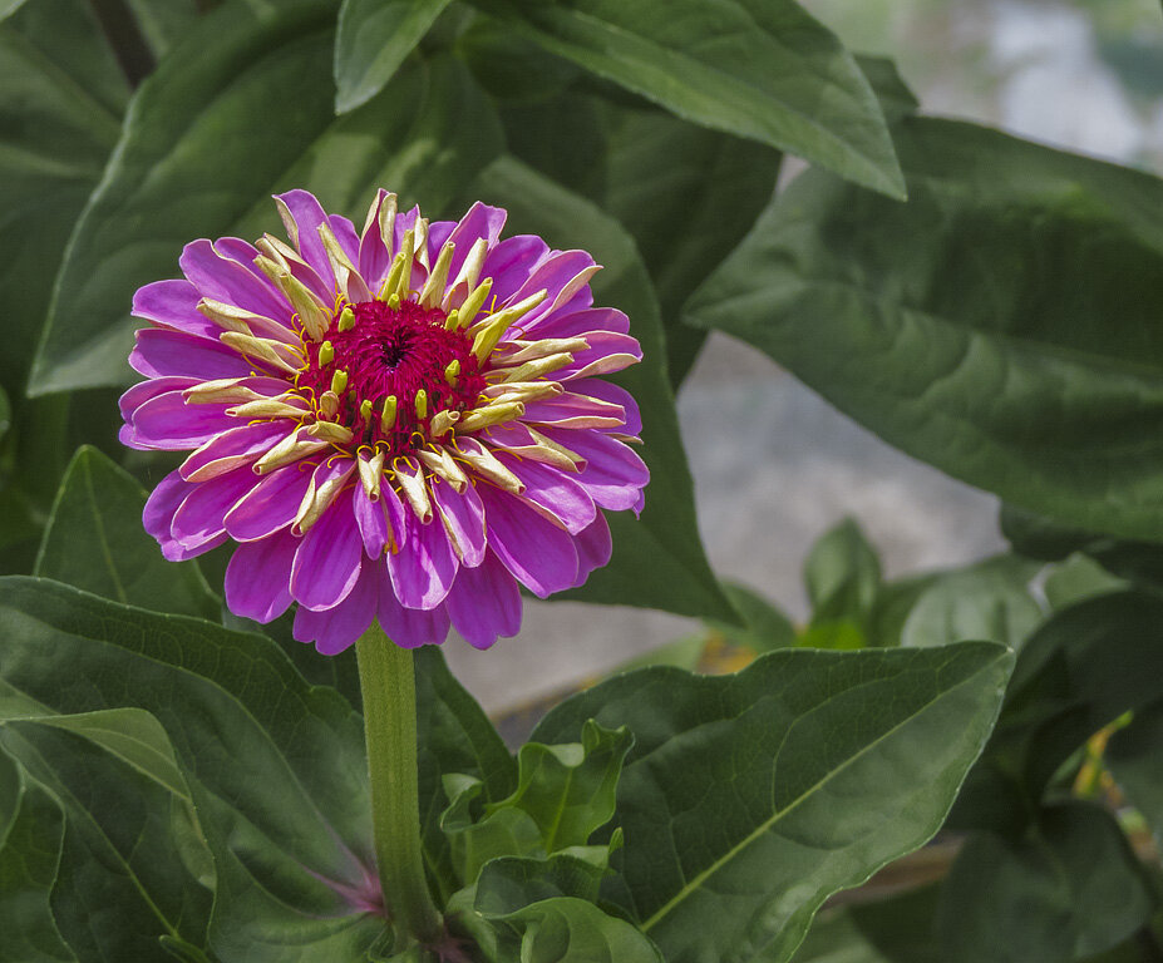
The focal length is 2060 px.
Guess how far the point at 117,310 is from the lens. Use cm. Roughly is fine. Approximately 33 cm.
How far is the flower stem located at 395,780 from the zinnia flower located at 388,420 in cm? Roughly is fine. Approximately 5 cm.
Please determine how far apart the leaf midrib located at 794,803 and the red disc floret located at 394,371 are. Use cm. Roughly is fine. Approximately 10 cm.
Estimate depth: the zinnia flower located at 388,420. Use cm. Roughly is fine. Approximately 25 cm.
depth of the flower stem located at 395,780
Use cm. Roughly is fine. Approximately 27 cm.
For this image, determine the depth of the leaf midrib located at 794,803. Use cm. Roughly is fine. Approximately 31 cm.
